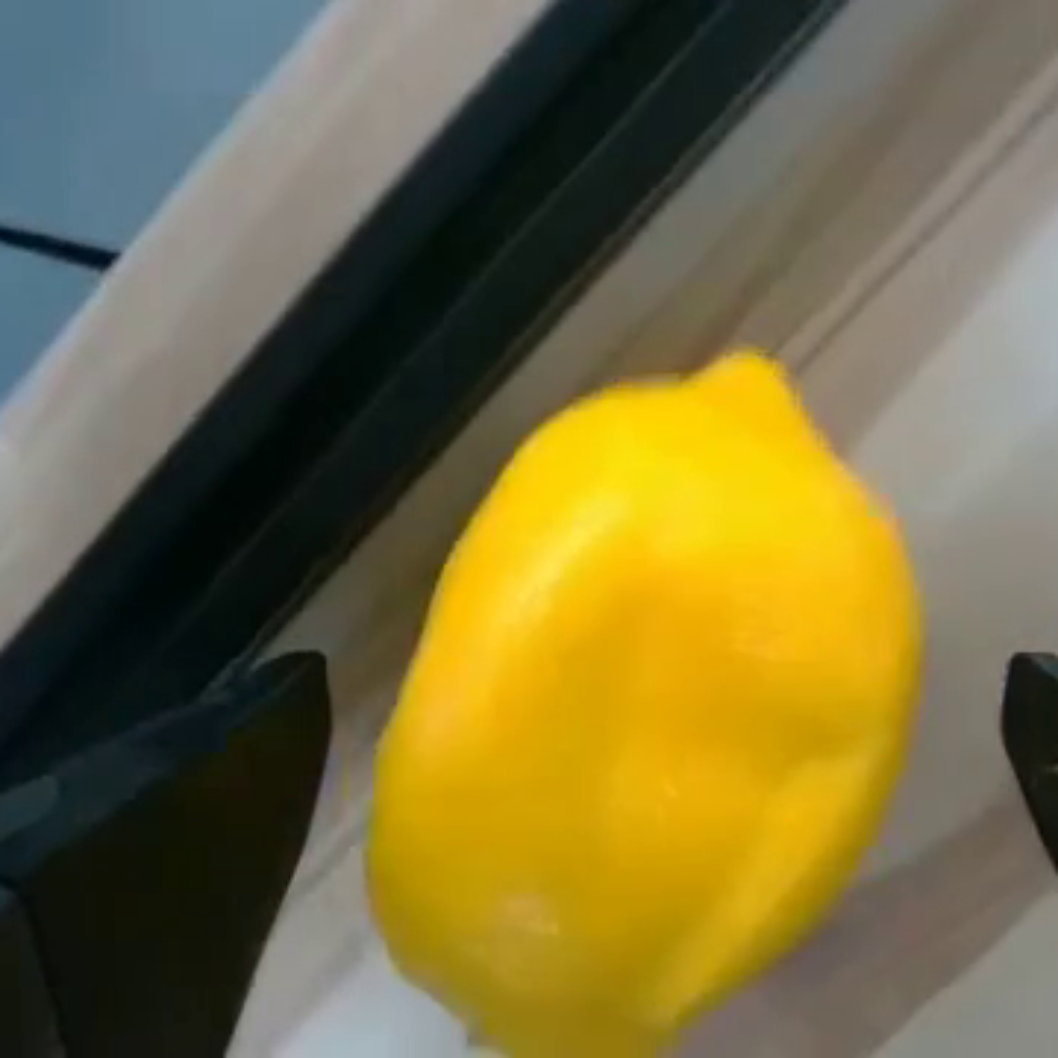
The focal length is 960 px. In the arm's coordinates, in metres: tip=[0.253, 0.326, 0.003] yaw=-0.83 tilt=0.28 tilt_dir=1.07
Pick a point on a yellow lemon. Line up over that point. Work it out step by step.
Yellow lemon: pixel (645, 706)
Where the gripper would land: (679, 703)
Offset right in the image ≈ -0.003 m
Offset up in the image ≈ 0.008 m
Image right, in the arm's axes = (cos(yaw), sin(yaw)) = (cos(-0.83), sin(-0.83)) = (0.675, -0.738)
Image up, in the arm's axes = (-sin(yaw), cos(yaw)) = (0.738, 0.675)
Move = offset right * image right + offset up * image up = -0.003 * (0.675, -0.738) + 0.008 * (0.738, 0.675) = (0.004, 0.008) m
Target = tip + move = (0.253, 0.326) + (0.004, 0.008) = (0.257, 0.334) m
Distance to move = sqrt(0.004^2 + 0.008^2) = 0.009 m
Lined up already (within 0.02 m)? 0.009 < 0.02, so yes
